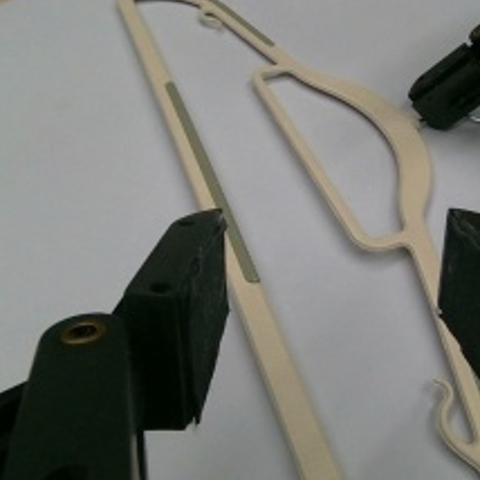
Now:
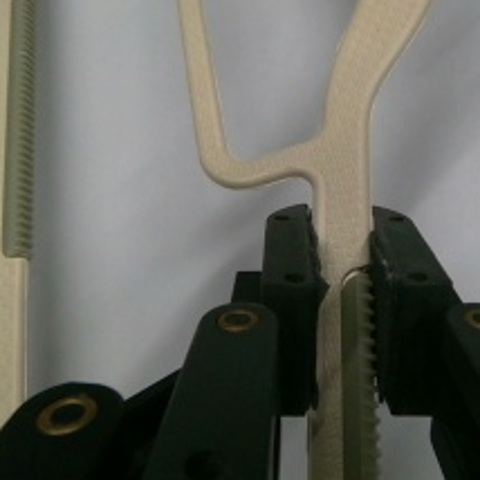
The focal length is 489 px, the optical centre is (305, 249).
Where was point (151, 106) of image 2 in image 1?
[240, 223]
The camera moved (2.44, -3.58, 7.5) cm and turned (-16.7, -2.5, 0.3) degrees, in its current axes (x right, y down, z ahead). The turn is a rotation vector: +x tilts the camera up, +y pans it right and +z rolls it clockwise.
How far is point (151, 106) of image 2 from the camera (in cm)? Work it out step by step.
Same point in image 1: (240, 223)
Lens distortion: small
Corrected for the turn = (240, 223) rotated by (16.7, 2.5, -0.3) degrees = (258, 74)
Parallax in x = 258 - 151 = 107 px
Pixels from centre = 258 - 305 = -47 px
Depth = (focal length × move right - pixels from centre × move ahead) / parallax = (489 × 2.44 - (-47) × 7.5) / 107 = (1193.16 - (-352.5)) / 107 = 1545.66 / 107 = 14.4 cm
